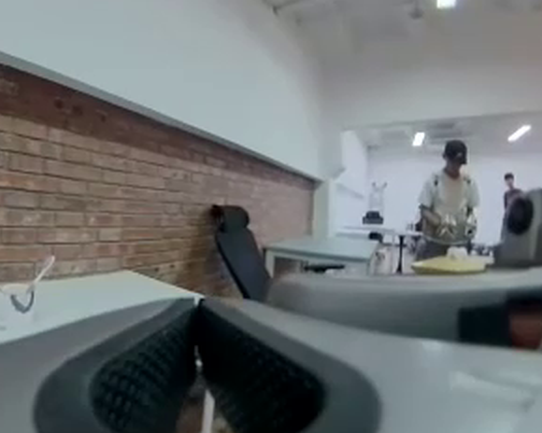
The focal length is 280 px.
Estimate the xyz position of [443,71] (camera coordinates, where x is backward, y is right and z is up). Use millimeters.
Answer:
(-3028, 2157, 1582)

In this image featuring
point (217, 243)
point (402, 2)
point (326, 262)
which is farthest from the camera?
point (402, 2)

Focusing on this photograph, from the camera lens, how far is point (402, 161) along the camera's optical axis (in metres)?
6.425

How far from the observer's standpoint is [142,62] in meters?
0.867

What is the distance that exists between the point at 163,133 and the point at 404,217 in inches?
246.34

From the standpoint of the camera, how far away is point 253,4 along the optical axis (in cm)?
172.3

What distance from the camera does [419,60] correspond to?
10.279 ft

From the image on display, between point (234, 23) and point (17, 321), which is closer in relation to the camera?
point (17, 321)

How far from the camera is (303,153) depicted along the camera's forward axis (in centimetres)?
277.2

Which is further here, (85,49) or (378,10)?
(378,10)

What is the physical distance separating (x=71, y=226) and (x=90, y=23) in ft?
2.327

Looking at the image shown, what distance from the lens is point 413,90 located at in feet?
10.456

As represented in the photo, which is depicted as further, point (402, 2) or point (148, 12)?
point (402, 2)

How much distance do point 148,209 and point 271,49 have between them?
1.675 meters

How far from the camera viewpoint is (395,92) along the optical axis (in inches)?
128.86

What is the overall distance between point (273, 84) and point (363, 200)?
507.6 centimetres

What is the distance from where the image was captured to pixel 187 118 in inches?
45.08

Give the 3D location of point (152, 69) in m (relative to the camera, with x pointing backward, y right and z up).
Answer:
(-0.915, -0.437, 0.563)

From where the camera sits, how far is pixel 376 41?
3330 millimetres

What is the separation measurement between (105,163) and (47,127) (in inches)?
10.44

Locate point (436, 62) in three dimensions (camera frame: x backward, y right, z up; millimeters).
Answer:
(-3052, 2105, 1718)

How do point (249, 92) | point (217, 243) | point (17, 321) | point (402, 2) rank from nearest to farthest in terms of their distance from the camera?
1. point (17, 321)
2. point (217, 243)
3. point (249, 92)
4. point (402, 2)

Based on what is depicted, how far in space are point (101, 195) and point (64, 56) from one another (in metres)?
0.518
